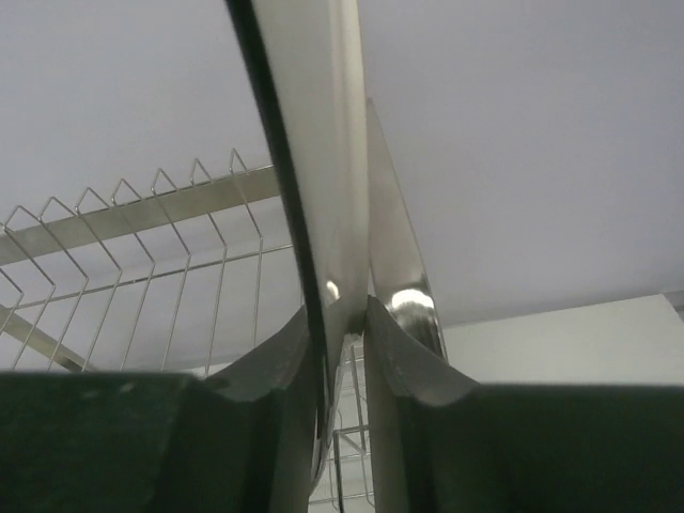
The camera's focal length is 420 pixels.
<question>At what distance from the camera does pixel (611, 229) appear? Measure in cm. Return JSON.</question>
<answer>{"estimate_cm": 48.2}</answer>
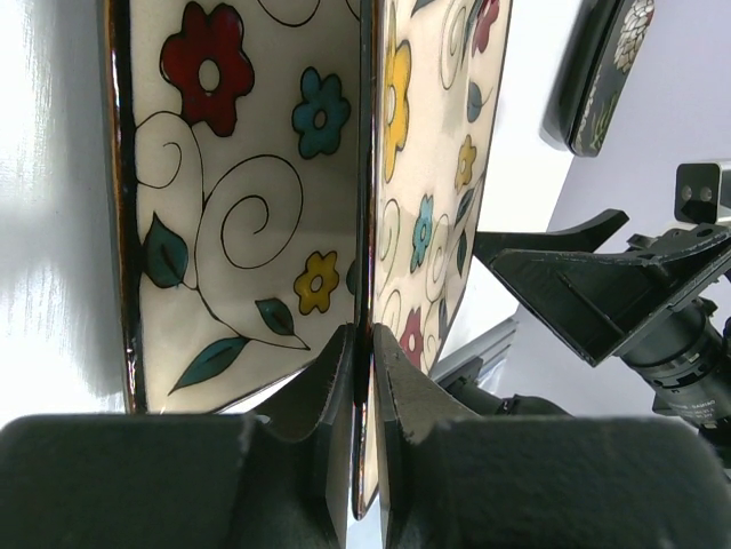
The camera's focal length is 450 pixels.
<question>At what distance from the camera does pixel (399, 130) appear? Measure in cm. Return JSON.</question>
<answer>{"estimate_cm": 15.1}</answer>
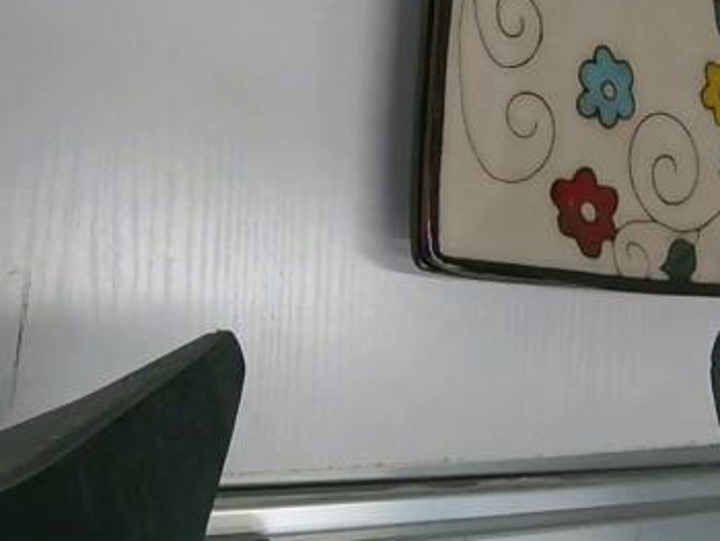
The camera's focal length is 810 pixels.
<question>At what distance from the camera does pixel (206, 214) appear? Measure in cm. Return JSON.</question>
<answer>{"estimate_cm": 29.3}</answer>
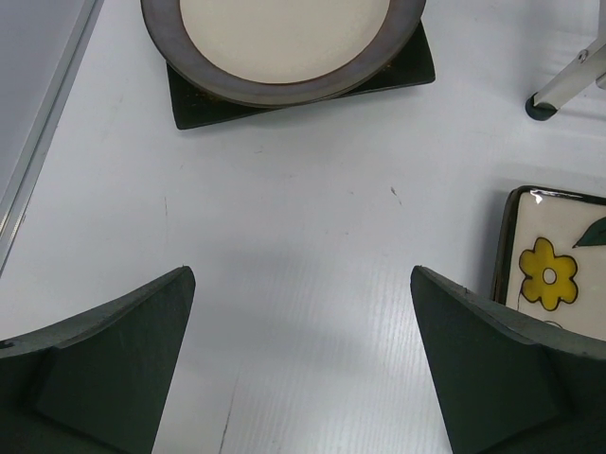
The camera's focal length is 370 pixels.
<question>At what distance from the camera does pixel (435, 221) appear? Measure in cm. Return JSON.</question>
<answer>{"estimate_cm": 29.1}</answer>
